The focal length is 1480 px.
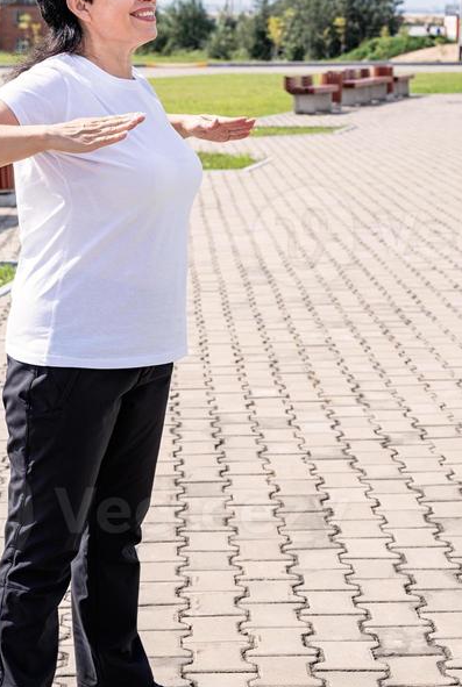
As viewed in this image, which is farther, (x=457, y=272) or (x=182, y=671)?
(x=457, y=272)

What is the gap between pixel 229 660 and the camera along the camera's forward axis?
3979mm

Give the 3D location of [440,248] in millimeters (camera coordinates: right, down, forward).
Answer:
(1639, -747, 11555)

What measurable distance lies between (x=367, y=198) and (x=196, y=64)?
4770 cm

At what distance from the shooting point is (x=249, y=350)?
7.97 m

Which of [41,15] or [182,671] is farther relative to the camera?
[182,671]

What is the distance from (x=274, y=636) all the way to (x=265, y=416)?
2489 millimetres

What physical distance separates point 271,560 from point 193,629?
2.00 ft

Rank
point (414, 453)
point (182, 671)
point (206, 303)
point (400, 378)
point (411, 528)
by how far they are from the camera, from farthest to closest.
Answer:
1. point (206, 303)
2. point (400, 378)
3. point (414, 453)
4. point (411, 528)
5. point (182, 671)

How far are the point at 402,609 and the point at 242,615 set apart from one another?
46cm

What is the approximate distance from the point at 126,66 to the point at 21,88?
0.32 meters

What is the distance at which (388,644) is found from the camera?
409 centimetres

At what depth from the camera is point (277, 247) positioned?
11617 mm

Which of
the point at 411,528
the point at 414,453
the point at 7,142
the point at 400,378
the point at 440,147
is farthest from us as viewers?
the point at 440,147

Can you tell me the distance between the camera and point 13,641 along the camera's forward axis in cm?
318

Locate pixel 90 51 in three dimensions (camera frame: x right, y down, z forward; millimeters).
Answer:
(-307, -636, 3183)

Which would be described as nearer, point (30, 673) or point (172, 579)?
point (30, 673)

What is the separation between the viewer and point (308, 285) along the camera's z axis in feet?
32.7

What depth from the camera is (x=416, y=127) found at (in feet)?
84.3

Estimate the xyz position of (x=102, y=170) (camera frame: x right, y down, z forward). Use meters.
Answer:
(-0.26, -0.36, 3.02)

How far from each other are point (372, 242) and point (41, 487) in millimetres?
9005

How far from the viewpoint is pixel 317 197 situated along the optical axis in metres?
14.9

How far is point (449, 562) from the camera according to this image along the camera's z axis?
4737 mm
